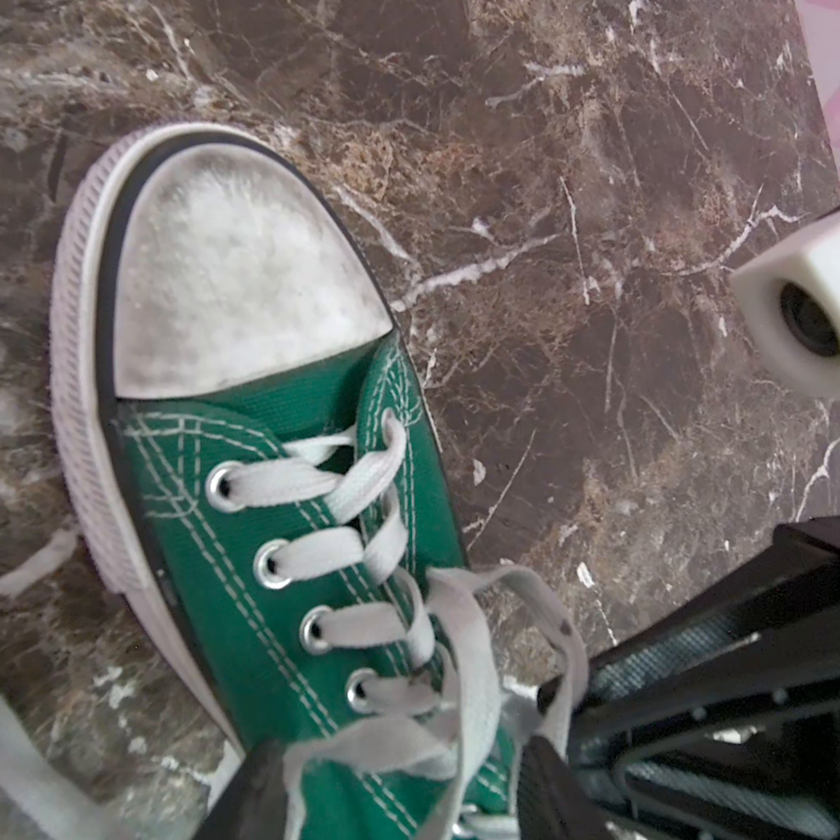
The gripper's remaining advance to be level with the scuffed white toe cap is 5.8 cm.
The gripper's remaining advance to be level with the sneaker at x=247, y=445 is 4.1 cm.
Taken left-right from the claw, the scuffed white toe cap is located 3.0 cm left.
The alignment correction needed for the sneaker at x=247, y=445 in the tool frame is 2.9 cm left and 3.6 cm up.
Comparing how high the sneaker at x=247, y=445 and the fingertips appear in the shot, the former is higher.
